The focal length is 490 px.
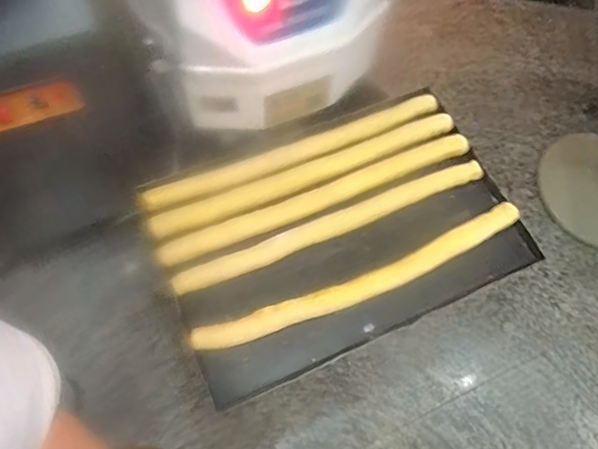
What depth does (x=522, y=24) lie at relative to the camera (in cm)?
173.5

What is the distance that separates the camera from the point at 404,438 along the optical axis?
1.217m

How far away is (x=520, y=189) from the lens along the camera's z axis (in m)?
1.504

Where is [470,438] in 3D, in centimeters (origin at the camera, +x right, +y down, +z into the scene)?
(43.0, 53.7, 122.8)

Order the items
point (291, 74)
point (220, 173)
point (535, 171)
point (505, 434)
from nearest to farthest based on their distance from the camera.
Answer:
point (291, 74) → point (220, 173) → point (505, 434) → point (535, 171)

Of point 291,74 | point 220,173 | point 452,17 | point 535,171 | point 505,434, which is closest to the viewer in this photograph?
point 291,74

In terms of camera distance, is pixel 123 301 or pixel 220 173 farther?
pixel 123 301

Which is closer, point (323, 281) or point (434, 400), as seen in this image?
point (323, 281)

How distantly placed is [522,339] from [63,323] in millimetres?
1206

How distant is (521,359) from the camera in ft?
4.270

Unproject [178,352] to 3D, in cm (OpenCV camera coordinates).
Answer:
(-31.1, 33.1, 126.3)

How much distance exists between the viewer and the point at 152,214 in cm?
81.9

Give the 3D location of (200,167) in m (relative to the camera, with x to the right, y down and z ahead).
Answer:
(-0.174, -0.101, 0.861)

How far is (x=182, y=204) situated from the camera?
2.694 ft

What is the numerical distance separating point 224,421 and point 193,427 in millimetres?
77

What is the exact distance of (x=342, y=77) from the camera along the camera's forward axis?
785 mm

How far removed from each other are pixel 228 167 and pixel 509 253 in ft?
1.638

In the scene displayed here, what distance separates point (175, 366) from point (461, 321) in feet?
2.526

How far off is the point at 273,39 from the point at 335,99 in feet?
0.581

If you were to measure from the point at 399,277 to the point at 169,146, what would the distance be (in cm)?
44.3

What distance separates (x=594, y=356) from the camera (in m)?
1.319

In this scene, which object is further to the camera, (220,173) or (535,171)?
(535,171)

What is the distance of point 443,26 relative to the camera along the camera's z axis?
171.1cm
